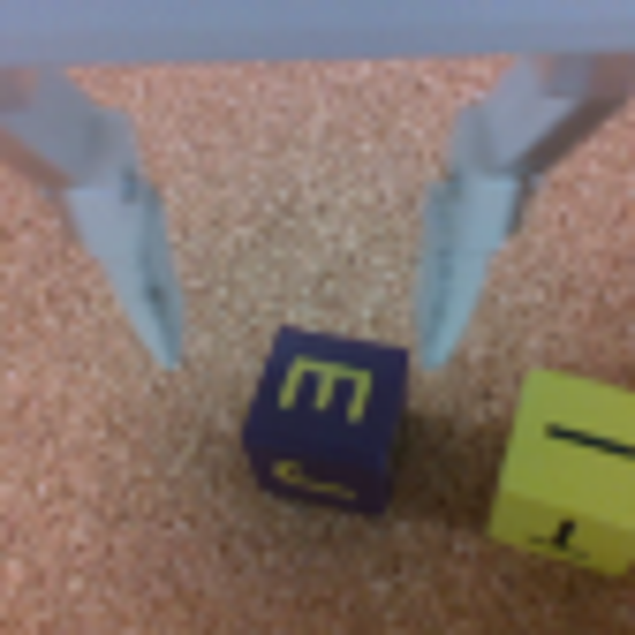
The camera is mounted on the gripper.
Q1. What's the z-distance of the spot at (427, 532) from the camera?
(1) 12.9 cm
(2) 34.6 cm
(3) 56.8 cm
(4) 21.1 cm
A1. 4

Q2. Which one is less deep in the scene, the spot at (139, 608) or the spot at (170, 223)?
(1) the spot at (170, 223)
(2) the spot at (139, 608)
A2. 2

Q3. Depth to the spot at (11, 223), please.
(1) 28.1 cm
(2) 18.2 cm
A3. 1

